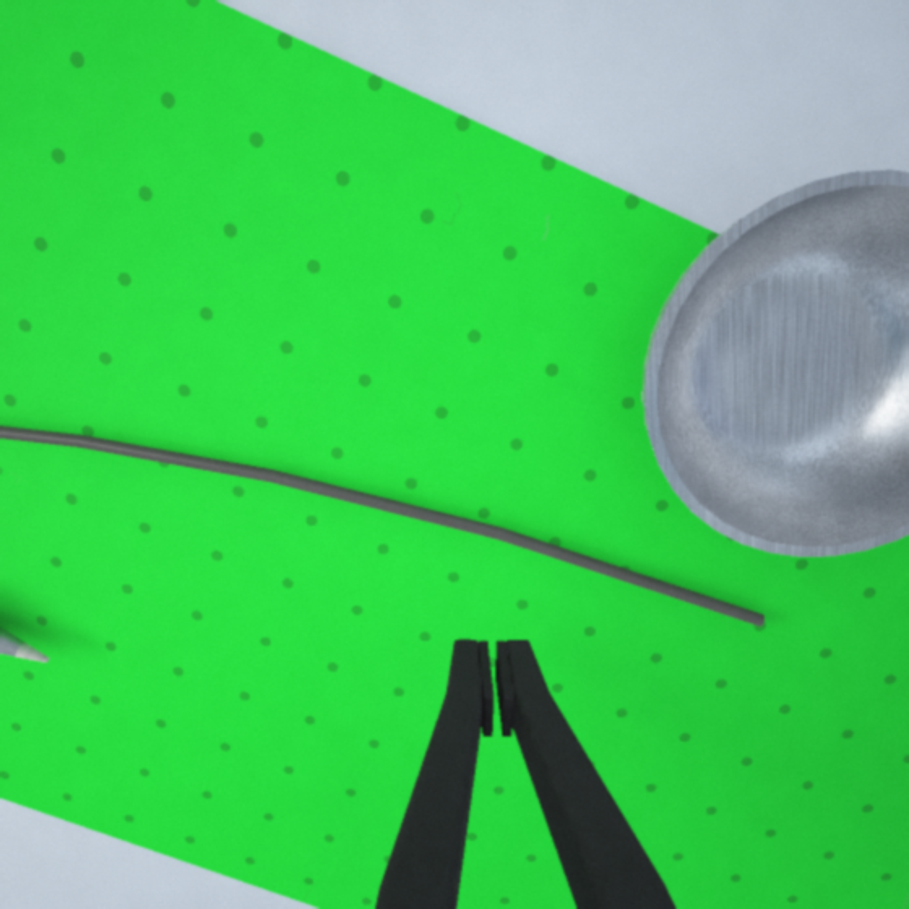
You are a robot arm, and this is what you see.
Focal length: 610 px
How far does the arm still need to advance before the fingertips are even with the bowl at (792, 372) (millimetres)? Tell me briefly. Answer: 49 mm or so.
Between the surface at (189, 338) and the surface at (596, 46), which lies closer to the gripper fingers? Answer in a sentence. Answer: That's the surface at (189, 338).
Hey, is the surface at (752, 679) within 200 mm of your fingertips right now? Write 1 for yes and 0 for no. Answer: 1
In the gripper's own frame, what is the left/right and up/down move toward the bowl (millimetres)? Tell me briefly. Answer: 90 mm right and 60 mm up in the gripper frame.
